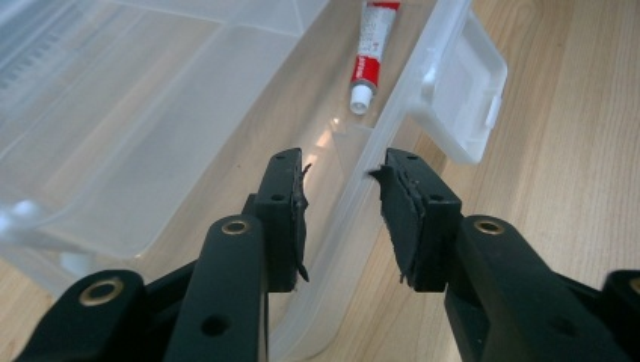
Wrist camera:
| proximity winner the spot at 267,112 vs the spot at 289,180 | the spot at 289,180 |
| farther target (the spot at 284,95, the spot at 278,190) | the spot at 284,95 |
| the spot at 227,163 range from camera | 252 mm |
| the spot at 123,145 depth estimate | 280 mm |
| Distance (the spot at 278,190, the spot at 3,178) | 336 mm |
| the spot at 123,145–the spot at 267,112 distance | 129 mm |
